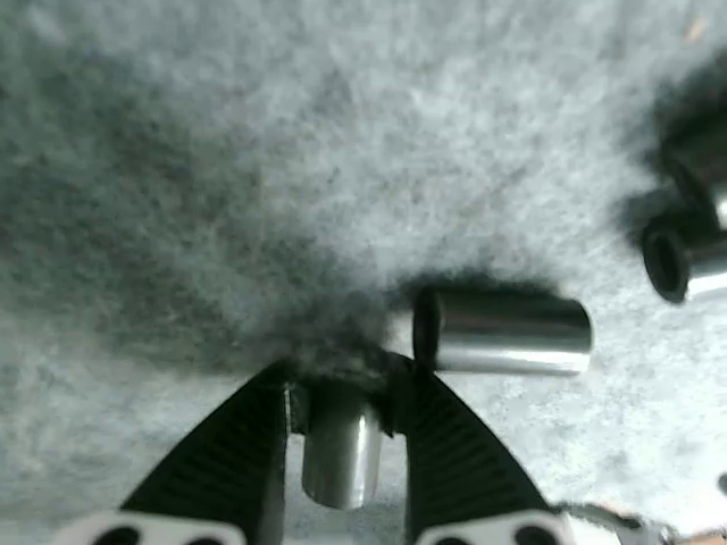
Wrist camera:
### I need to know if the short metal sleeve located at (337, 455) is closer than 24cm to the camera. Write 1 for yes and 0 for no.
1

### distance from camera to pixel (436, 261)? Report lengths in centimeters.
10.3

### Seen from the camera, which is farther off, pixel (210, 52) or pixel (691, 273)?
pixel (691, 273)

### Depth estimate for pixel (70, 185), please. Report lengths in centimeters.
8.3

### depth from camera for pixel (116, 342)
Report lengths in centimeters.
10.7

